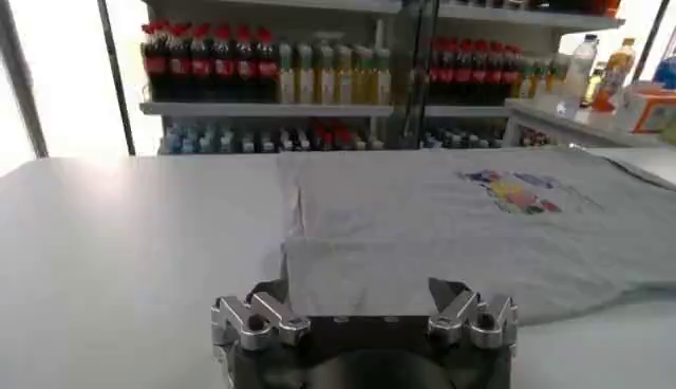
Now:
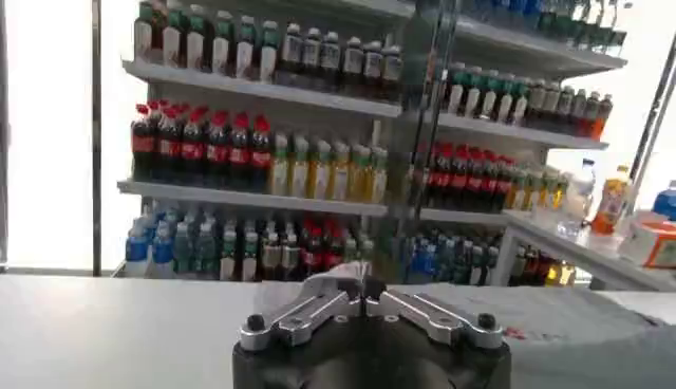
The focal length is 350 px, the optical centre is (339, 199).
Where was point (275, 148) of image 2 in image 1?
[279, 57]
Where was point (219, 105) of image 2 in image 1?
[220, 19]
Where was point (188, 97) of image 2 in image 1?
[189, 14]
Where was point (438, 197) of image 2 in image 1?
[444, 93]
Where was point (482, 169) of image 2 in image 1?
[487, 61]
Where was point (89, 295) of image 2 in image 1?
[149, 166]
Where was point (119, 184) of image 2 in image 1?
[141, 106]
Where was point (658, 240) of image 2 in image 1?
[647, 105]
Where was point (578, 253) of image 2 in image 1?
[576, 130]
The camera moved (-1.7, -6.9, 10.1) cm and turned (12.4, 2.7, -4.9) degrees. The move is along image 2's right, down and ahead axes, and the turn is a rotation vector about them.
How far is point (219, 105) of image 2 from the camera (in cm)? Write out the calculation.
Match in image 1: (220, 19)
Lens distortion: small
Corrected for the turn = (220, 19) rotated by (-12.4, -2.7, 4.9) degrees = (224, 95)
Parallax in y = 95 − 105 = -10 px
Pixels from centre = 95 − 199 = -104 px
Depth = (focal length × move down − pixels from centre × move ahead) ÷ parallax = (350 × (-6.9) − (-104) × 10.1) ÷ (-10) = (-2415 − (-1050.4)) ÷ (-10) = -1364.6 ÷ (-10) = 136.5 cm
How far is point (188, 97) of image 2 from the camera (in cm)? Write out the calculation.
Match in image 1: (189, 14)
Lens distortion: small
Corrected for the turn = (189, 14) rotated by (-12.4, -2.7, 4.9) degrees = (195, 88)
Parallax in y = 88 − 97 = -9 px, too small to triangulate
Depth ≈ 136.6 cm
